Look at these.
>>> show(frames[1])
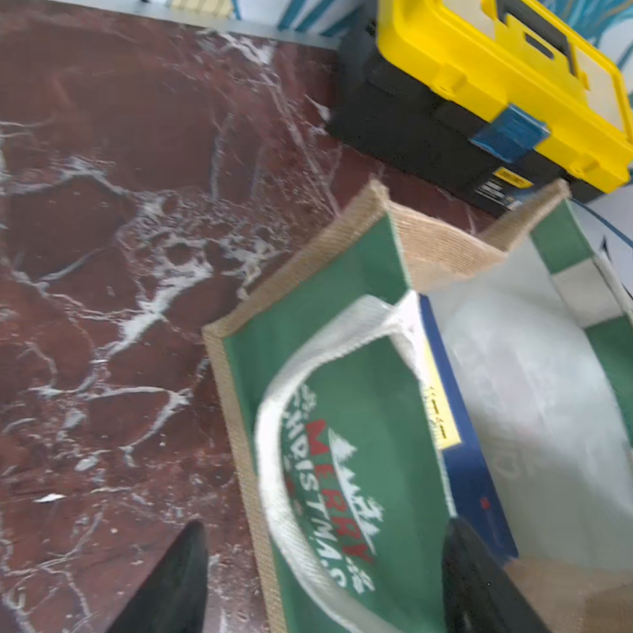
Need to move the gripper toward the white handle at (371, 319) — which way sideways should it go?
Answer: right
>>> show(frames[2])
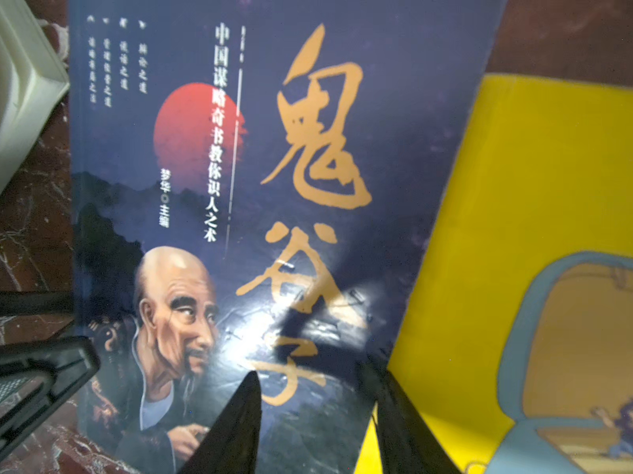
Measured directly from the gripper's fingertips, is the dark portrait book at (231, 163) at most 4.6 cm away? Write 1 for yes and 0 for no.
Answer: 0
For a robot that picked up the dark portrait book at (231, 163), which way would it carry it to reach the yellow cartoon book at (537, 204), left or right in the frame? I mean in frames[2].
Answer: right
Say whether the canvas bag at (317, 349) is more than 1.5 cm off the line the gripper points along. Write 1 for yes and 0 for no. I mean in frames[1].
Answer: 1
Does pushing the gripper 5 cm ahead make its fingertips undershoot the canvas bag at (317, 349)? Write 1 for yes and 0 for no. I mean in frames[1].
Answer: 1
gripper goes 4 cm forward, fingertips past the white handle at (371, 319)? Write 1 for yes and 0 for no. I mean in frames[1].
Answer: 0
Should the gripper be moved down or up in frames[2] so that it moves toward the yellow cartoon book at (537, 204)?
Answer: up
